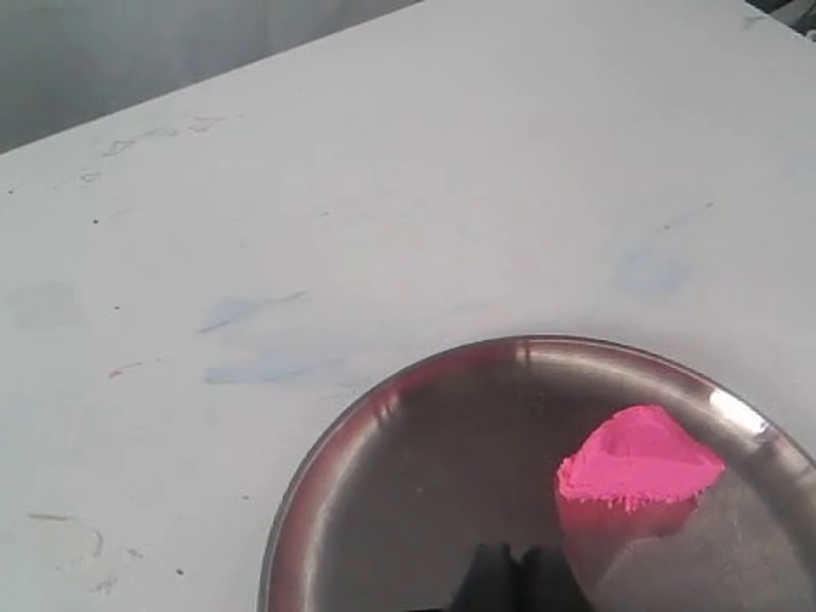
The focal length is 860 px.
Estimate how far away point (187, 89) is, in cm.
55.8
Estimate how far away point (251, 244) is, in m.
0.47
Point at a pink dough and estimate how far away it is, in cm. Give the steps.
Location: (637, 462)
Edge pixels: (595, 431), (664, 503)
Size in the image = sqrt((664 - 595)^2 + (503 - 431)^2) = 100 px
True size: about 4.5 cm
Depth = focal length * true size / size in the image = 860 * 4.5 / 100 = 38.7 cm
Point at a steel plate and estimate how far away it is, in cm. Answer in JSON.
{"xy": [435, 466], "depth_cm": 37.9}
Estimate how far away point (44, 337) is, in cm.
41.4
